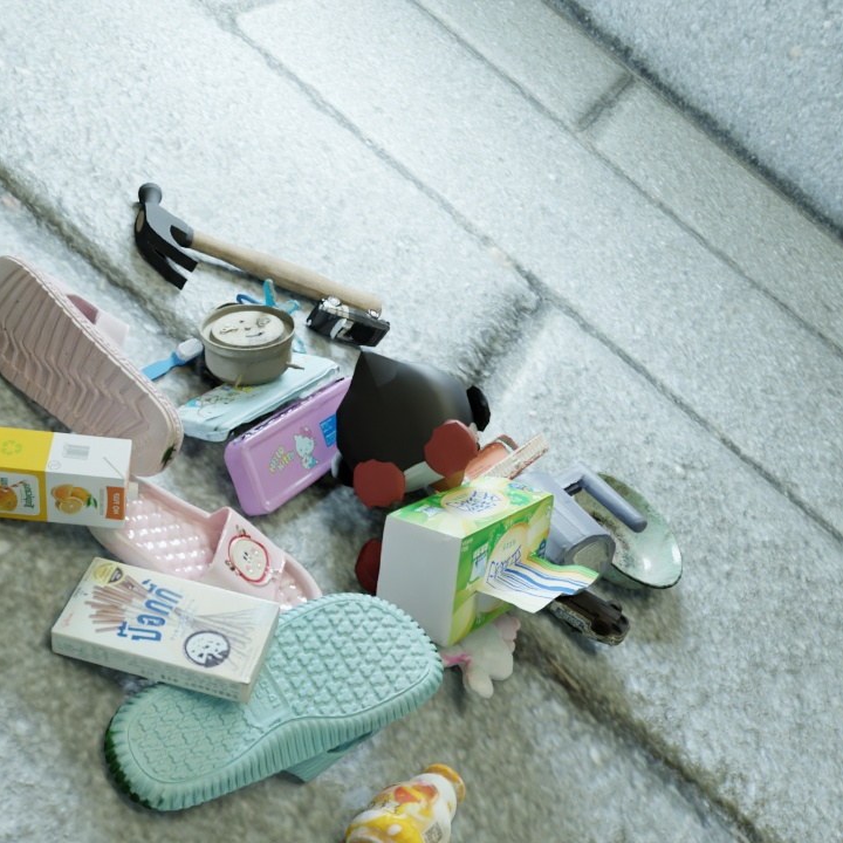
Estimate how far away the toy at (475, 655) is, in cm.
97.5
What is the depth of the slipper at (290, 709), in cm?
80.4
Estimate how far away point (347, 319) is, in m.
1.188
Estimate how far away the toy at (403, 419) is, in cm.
104.8
